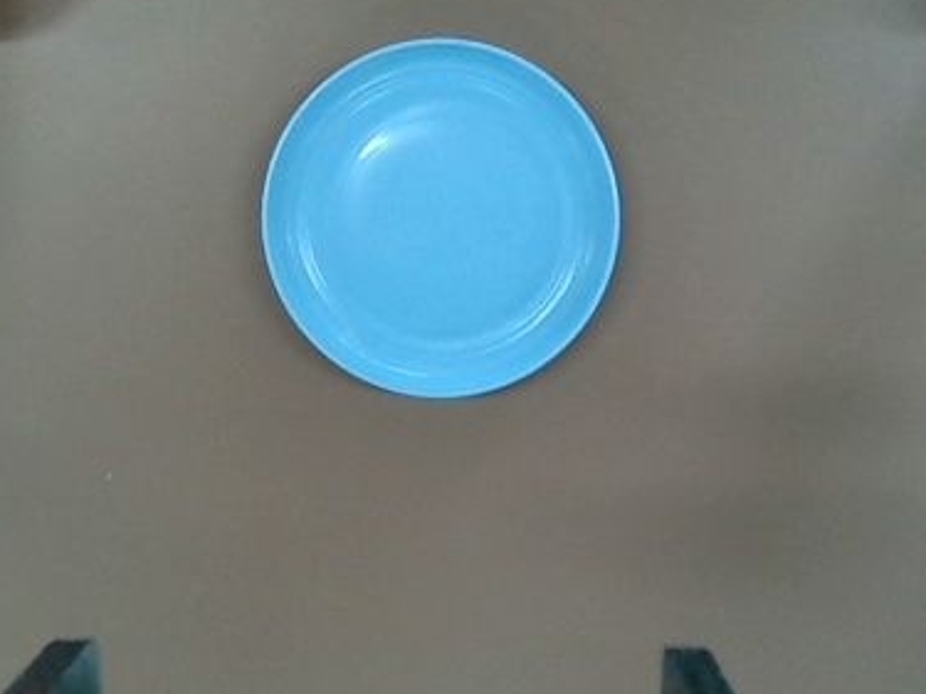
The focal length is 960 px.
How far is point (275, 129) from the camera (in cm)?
55.0
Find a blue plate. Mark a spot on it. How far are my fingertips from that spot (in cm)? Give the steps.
Where the fingertips would meet: at (390, 670), depth ≈ 16.4 cm
Blue plate: at (438, 208), depth ≈ 54.9 cm
Forward = object depth − fingertip depth = 54.9 − 16.4 = 38.5 cm
Right of the fingertips ≈ 0.2 cm
Down from the fingertips ≈ -12.5 cm
Straight-line distance = √(forward² + right² + down²) = √(38.5² + 0.2² + (-12.5)²) = 40.5 cm
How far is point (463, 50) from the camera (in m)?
0.53
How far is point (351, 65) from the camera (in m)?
0.52
